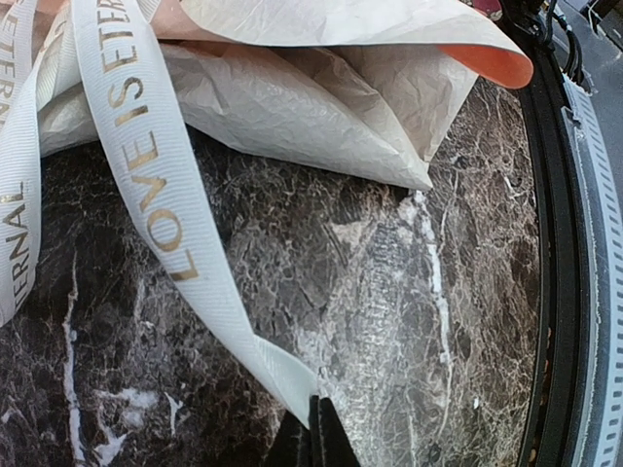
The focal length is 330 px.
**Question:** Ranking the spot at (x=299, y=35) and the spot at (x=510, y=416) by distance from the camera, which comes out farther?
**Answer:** the spot at (x=510, y=416)

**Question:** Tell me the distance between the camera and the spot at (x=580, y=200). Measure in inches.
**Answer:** approximately 7.6in

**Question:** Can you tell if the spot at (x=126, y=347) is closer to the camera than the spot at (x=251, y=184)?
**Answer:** yes

